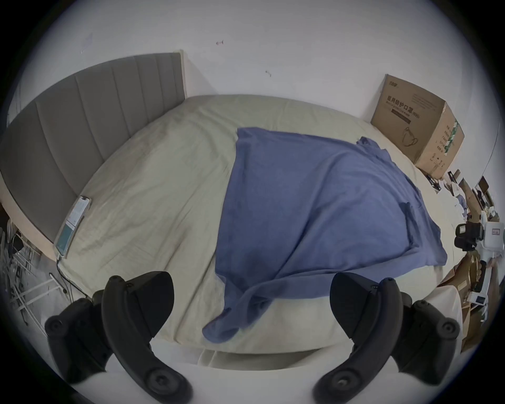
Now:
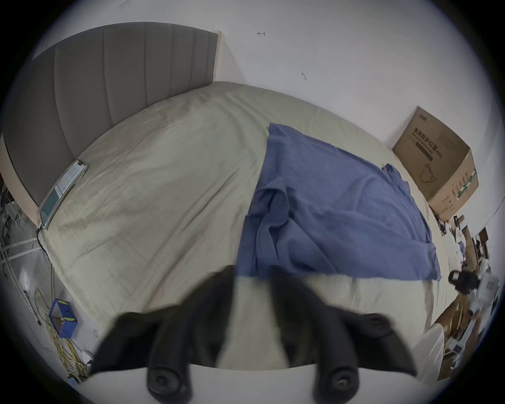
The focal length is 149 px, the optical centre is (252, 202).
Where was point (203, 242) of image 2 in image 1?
[192, 234]
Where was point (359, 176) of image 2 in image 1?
[328, 155]
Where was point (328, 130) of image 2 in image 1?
[296, 119]
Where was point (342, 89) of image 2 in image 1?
[308, 76]
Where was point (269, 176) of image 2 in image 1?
[238, 174]
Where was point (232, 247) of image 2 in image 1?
[213, 233]
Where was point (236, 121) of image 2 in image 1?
[208, 134]
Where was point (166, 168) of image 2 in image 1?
[157, 187]
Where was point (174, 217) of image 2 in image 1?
[169, 221]
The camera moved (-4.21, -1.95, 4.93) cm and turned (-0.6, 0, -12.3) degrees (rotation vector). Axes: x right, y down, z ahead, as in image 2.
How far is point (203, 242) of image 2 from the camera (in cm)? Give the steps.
Same point in image 1: (192, 234)
Lens distortion: small
With the camera's turn undone = (192, 234) rotated by (0.6, 0, 12.3) degrees = (187, 219)
Parallax in y = 219 - 242 = -23 px
Pixels from centre = 219 - 202 = 17 px
Depth = (focal length * move down - pixels from centre * move ahead) / parallax = (149 * (-1.95) - 17 * 4.93) / (-23) = (-290.55 - 83.81) / (-23) = -374.36 / (-23) = 16.3 cm
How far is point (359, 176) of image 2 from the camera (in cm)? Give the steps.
Same point in image 1: (328, 155)
Lens distortion: too large to triangulate
Depth by eye ~ 32.3 cm
